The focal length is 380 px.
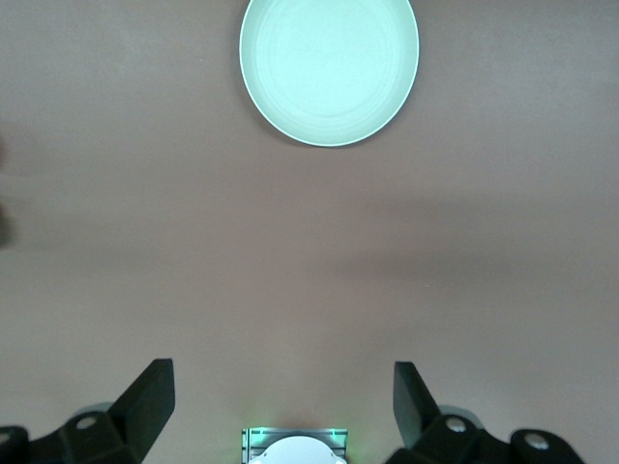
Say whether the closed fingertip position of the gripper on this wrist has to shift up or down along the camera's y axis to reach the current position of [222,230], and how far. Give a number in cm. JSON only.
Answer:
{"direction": "up", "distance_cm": 6.4}

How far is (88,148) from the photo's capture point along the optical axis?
51.3 centimetres

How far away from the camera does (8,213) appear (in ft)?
1.759

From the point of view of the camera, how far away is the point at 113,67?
48.2 centimetres

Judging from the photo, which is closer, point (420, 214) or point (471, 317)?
point (420, 214)

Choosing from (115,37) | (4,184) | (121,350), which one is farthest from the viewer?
(121,350)

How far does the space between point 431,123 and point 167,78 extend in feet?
1.189

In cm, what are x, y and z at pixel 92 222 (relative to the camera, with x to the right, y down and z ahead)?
(-32.3, -1.6, 54.6)

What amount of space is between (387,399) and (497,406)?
0.211 metres

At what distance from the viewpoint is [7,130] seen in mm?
500

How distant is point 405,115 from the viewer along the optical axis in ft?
1.698

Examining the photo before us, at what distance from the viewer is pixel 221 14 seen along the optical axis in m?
0.468

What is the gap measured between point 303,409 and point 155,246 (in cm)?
38.7

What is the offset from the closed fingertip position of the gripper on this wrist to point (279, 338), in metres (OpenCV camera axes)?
(-0.044, 0.116, 0.459)

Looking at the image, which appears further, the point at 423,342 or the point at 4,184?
the point at 423,342

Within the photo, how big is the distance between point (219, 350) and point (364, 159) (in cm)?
38.9

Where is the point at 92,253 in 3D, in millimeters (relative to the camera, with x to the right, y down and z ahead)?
(-332, 31, 562)

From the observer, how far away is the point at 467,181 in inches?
21.71

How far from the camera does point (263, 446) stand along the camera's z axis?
69.7cm

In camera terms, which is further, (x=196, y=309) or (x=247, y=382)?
(x=247, y=382)

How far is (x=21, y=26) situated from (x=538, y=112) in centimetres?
68.9

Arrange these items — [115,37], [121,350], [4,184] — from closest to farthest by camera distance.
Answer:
[115,37] < [4,184] < [121,350]

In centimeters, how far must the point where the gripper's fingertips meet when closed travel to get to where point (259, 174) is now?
40.3

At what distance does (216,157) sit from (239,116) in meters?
0.065

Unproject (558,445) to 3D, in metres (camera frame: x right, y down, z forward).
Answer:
(0.062, 0.053, 0.093)

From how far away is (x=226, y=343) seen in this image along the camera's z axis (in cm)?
62.2

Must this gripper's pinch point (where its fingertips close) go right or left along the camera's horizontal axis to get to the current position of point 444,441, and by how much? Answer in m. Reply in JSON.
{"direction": "right", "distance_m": 0.046}
